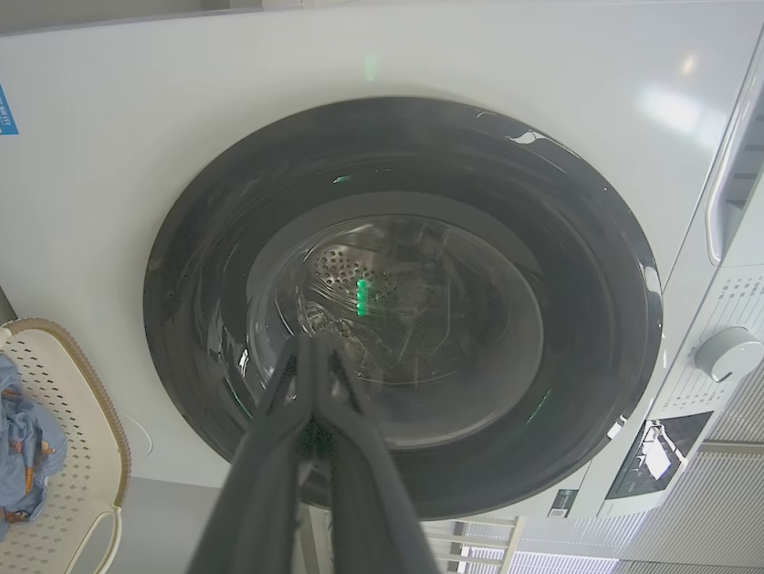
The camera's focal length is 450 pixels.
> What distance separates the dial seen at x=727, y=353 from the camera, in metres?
0.373 metres.
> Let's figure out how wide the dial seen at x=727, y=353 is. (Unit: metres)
0.049 metres.
